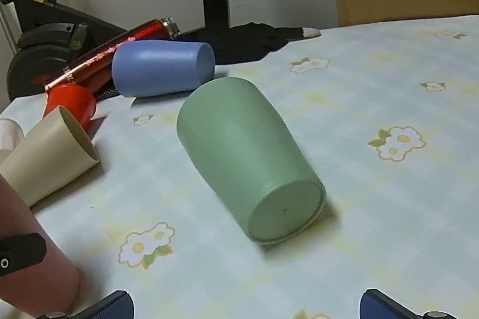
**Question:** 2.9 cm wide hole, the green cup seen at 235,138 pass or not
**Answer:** No.

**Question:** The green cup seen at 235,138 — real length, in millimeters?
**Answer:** About 115 mm.

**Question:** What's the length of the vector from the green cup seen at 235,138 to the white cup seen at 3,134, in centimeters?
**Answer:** It comes to 33.9 cm.

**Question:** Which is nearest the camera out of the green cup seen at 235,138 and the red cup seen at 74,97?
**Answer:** It looks like the green cup is nearer.

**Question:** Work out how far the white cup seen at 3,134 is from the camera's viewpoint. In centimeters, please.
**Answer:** 35.6 cm or so.

